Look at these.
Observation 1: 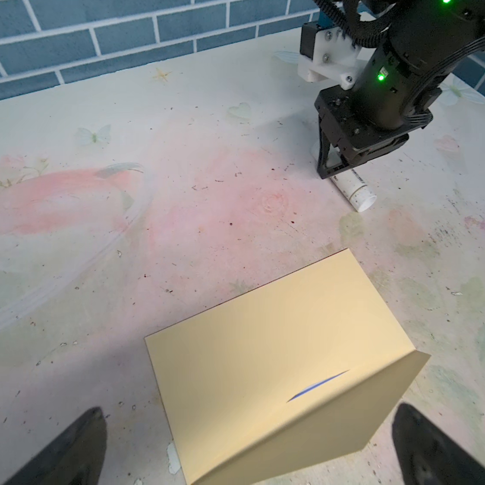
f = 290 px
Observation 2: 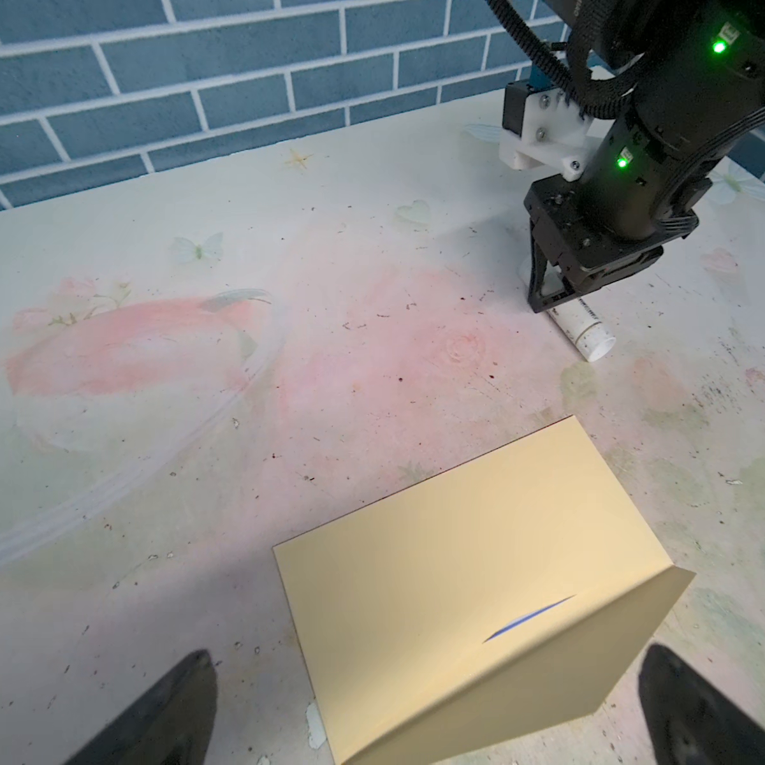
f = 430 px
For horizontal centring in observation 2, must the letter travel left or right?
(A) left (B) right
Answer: (A) left
